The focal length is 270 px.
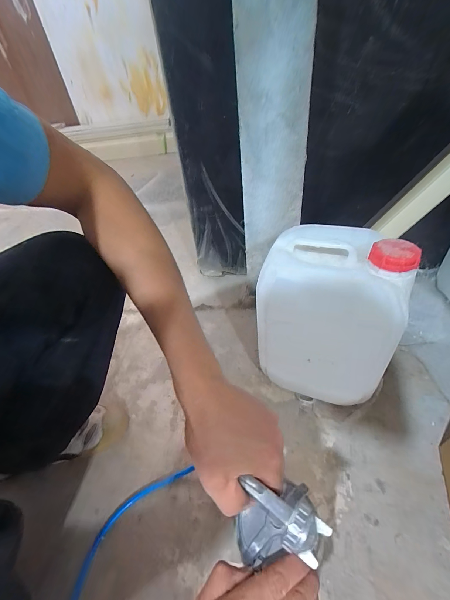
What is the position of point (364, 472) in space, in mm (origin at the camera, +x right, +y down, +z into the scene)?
(231, 286, 444)

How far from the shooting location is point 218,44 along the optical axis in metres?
0.48

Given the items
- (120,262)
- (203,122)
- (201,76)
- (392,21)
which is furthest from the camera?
(203,122)

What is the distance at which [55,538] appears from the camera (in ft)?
1.37

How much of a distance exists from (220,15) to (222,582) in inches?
30.77

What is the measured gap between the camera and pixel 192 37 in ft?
1.70

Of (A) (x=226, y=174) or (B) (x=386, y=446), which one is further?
(A) (x=226, y=174)

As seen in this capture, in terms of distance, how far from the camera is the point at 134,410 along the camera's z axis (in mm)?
571

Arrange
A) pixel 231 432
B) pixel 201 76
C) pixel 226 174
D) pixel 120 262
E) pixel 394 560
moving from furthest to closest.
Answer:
pixel 226 174 → pixel 201 76 → pixel 394 560 → pixel 120 262 → pixel 231 432

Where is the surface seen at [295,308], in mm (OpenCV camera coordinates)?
(107, 13, 404)

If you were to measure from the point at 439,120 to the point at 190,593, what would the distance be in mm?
1037

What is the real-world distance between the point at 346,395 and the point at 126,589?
0.44 m

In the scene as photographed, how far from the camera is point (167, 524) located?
0.42 m

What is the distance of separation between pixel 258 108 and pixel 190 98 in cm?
23.3

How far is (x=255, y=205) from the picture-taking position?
23.59 inches

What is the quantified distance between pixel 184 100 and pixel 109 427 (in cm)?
76.5

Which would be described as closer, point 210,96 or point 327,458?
point 327,458

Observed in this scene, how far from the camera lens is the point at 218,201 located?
753 mm

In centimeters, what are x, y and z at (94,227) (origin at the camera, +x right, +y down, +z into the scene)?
(-13.7, -7.6, 28.0)

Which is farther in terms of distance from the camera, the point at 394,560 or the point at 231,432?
the point at 394,560

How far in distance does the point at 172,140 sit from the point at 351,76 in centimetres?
204.7

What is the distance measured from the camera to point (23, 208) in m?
1.61

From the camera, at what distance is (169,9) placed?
512 millimetres
